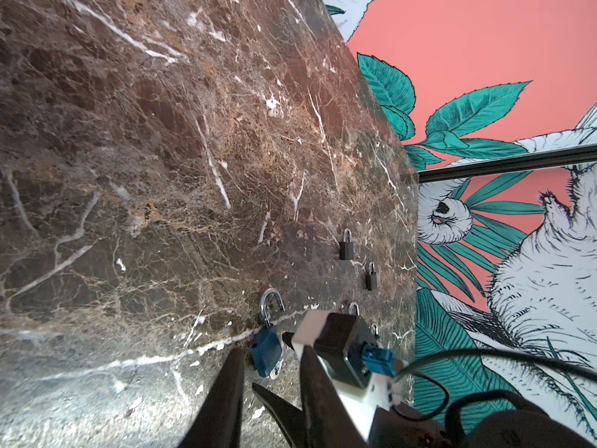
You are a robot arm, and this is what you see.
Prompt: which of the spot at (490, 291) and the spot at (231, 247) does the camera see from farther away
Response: The spot at (490, 291).

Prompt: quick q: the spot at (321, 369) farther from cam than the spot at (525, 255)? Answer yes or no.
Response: No.

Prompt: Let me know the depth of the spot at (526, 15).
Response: Approx. 47.1 cm.

